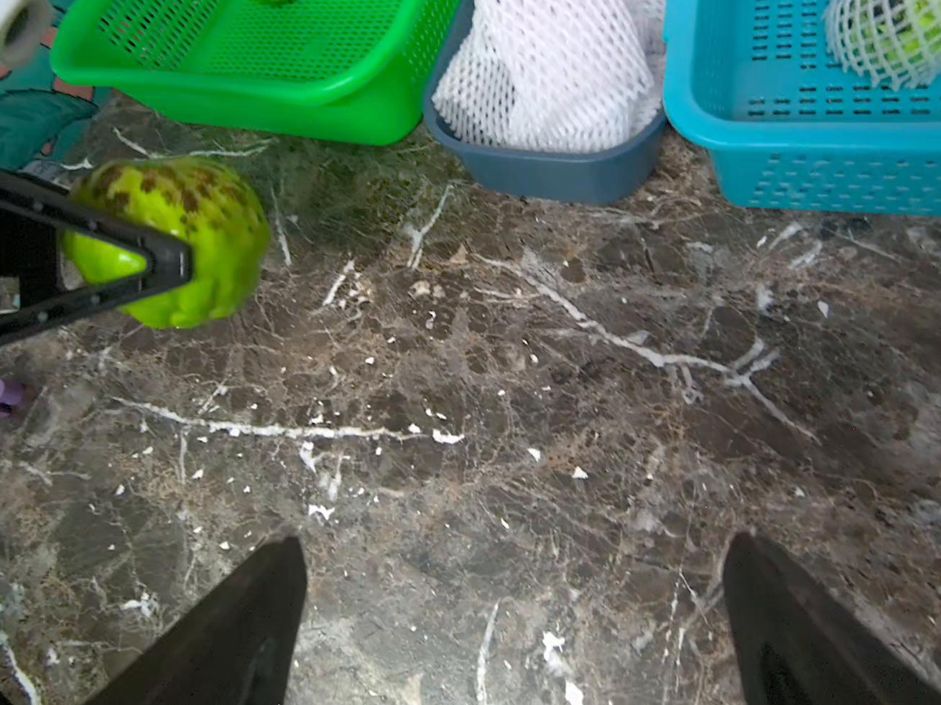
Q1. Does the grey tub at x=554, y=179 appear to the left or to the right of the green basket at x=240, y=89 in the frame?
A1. right

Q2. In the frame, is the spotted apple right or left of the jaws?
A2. left

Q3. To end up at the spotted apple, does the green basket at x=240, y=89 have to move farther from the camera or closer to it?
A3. closer

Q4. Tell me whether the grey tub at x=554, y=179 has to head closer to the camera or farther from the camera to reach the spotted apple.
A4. closer

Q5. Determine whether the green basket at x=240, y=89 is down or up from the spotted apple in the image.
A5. up

